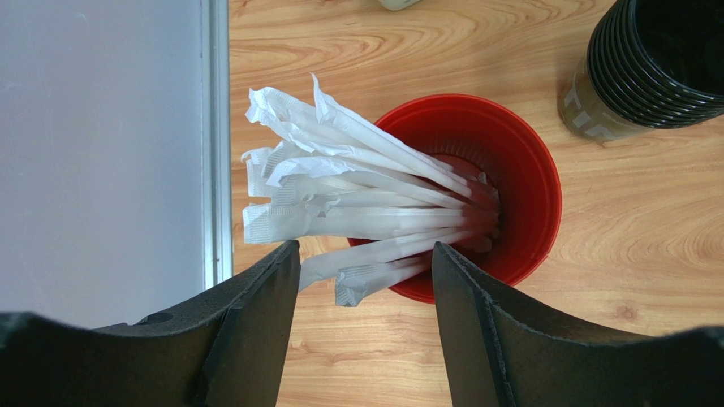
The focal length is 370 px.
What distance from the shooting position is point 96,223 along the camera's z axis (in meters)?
0.281

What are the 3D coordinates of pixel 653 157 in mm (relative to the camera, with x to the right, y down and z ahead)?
(239, -41, 303)

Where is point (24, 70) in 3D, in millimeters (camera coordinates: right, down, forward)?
(-223, -89, 237)

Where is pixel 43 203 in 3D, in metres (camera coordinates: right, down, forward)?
(-0.218, -0.002, 0.244)

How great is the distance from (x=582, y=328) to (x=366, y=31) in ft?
1.124

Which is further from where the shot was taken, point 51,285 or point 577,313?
point 577,313

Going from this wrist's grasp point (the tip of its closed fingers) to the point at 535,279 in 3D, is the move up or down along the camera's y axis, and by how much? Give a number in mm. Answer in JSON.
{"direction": "down", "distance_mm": 43}

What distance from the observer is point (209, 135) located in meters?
0.394

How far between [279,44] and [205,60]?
10.4 cm

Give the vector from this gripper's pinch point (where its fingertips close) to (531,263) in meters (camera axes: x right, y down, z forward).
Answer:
(0.082, 0.009, 0.031)

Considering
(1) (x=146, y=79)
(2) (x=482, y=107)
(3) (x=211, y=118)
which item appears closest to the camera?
(2) (x=482, y=107)

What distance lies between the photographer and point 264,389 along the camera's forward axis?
0.327 ft

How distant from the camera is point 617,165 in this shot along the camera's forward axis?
1.008ft

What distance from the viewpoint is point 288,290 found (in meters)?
0.126

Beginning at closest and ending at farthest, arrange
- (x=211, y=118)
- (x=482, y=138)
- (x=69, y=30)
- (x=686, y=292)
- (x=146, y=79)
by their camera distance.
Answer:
1. (x=482, y=138)
2. (x=69, y=30)
3. (x=686, y=292)
4. (x=146, y=79)
5. (x=211, y=118)

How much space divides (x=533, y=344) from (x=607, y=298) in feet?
0.997

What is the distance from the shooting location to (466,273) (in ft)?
0.349

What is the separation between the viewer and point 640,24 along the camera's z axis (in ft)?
0.778

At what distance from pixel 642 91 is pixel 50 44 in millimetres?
378

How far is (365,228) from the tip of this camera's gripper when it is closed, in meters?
0.016

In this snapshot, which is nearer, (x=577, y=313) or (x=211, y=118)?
(x=577, y=313)

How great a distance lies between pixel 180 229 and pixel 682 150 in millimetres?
460

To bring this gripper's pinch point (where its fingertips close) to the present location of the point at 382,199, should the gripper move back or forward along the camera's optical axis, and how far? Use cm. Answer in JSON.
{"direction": "forward", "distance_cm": 1.8}

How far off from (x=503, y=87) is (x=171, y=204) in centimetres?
33.4

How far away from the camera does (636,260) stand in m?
0.301

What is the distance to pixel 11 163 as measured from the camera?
227 millimetres

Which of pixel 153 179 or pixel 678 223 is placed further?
pixel 153 179
